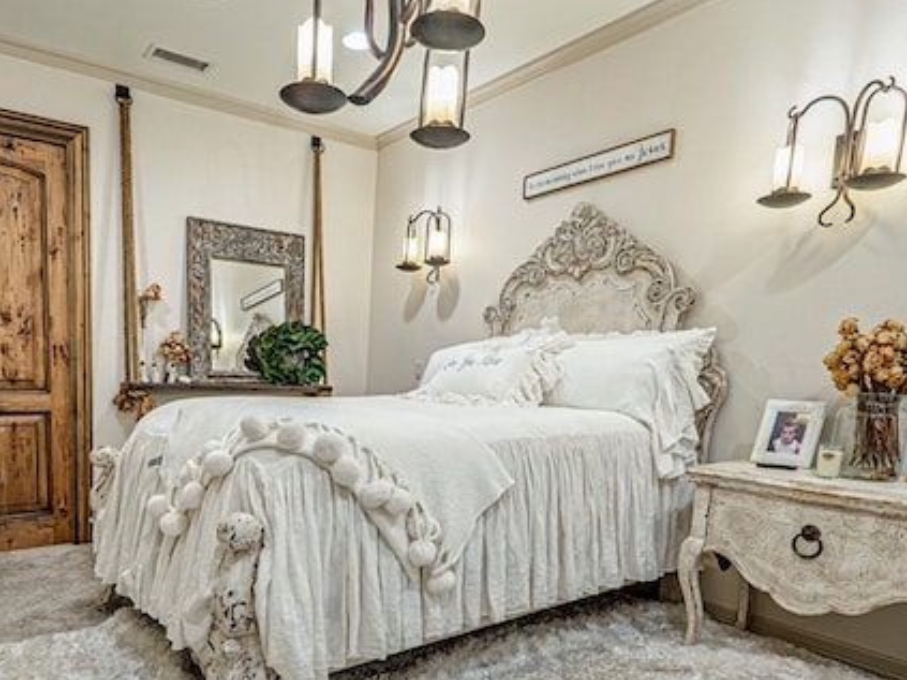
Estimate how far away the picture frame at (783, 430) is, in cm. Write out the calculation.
Endpoints: (750, 460), (825, 403)
Real size ~ 33.7 cm
Size in the image = sqrt((825 - 750)**2 + (460 - 403)**2) = 94 px
Focal length ~ 570 px
Distance = focal length * real size / size in the image = 570 * 33.7 / 94 = 204.4 cm
